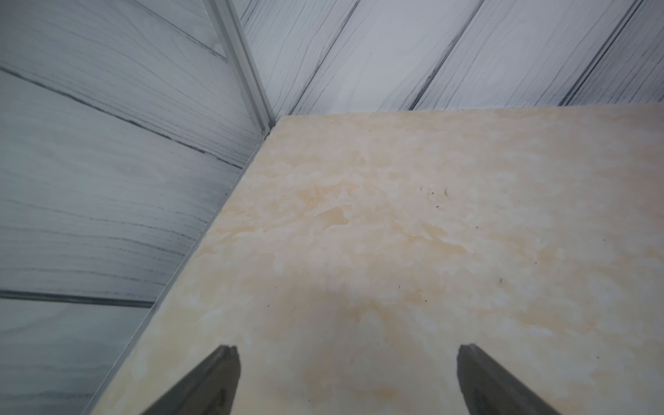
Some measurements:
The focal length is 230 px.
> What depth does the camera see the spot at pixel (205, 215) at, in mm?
Somewhere near 329 mm.
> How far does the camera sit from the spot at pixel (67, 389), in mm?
It's 193 mm away.
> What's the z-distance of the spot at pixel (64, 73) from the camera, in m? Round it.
About 0.19 m from the camera.
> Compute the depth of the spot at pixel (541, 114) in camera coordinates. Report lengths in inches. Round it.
Approximately 12 in.
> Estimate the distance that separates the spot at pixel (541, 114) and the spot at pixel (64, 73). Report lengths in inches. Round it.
About 20 in, straight-line.
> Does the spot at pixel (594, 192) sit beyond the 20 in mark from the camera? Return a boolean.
False
